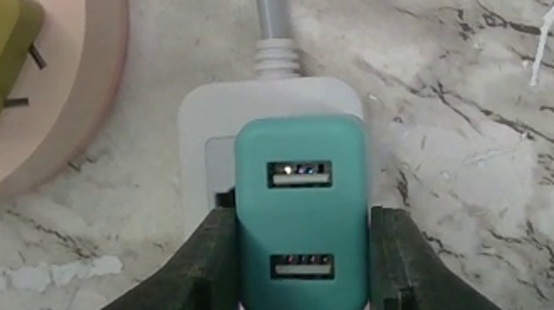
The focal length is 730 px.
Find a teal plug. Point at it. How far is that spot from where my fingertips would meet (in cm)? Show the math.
Where the fingertips would meet: pixel (310, 223), depth ≈ 14.9 cm
Teal plug: pixel (301, 155), depth ≈ 13.9 cm
Ahead = object depth − fingertip depth = 13.9 − 14.9 = -1.0 cm
Right of the fingertips ≈ -0.1 cm
Down from the fingertips ≈ -1.4 cm
Straight-line distance = √(ahead² + right² + down²) = √((-1.0)² + (-0.1)² + (-1.4)²) = 1.7 cm
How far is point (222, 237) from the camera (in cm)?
12.5
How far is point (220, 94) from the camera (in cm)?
19.2
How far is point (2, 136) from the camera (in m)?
0.193
